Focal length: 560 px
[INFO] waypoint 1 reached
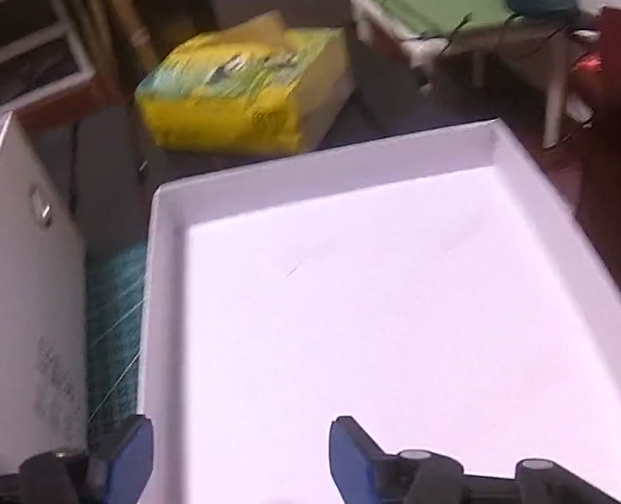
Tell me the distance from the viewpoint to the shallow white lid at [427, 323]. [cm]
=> 27.9 cm
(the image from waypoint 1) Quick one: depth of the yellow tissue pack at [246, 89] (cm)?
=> 37.4 cm
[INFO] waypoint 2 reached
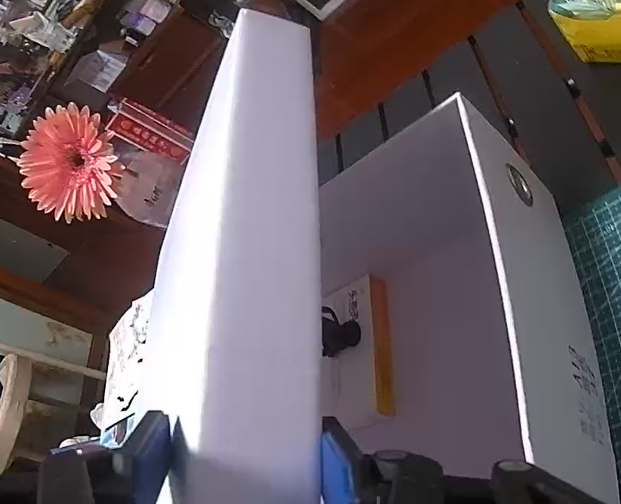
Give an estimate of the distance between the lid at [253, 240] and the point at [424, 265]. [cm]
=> 28.4 cm
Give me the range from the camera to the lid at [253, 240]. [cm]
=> 14.3 cm
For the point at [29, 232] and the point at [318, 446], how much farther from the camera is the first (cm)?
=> 304.4 cm
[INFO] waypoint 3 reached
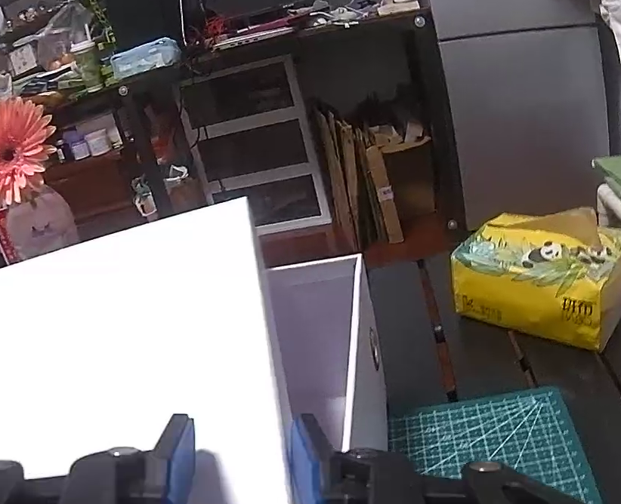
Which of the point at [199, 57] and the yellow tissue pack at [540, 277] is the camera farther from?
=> the point at [199, 57]
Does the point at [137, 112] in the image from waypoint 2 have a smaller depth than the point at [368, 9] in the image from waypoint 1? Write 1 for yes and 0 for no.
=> 0
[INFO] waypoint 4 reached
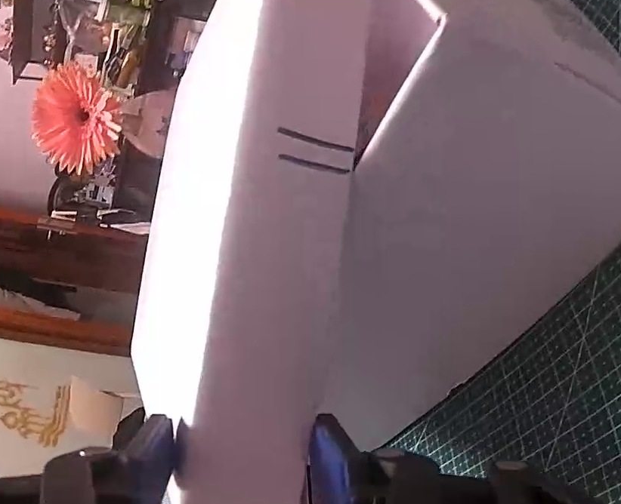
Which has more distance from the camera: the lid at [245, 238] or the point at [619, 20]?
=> the point at [619, 20]
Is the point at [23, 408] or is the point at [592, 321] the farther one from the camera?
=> the point at [23, 408]
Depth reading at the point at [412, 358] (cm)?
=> 23.9 cm
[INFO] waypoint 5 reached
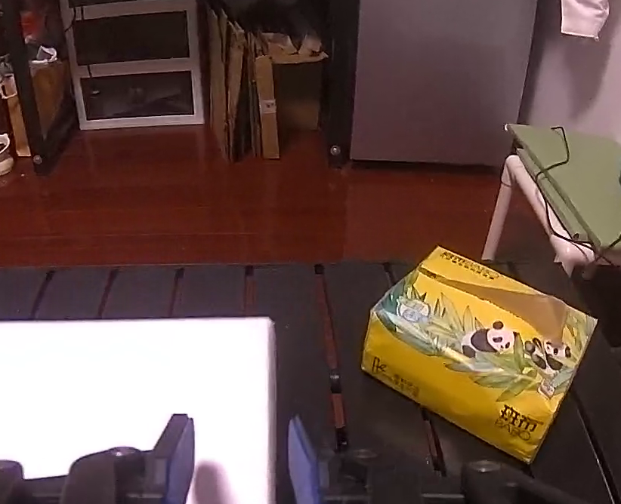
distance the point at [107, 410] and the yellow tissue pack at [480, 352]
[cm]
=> 23.0 cm
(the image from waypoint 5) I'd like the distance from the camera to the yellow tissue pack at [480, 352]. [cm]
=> 33.2 cm
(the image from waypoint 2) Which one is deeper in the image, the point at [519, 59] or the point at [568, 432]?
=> the point at [519, 59]
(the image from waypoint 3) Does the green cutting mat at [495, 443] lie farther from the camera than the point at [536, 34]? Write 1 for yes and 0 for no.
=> 0
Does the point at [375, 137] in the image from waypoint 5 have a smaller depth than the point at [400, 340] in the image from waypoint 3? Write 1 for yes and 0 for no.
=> 0
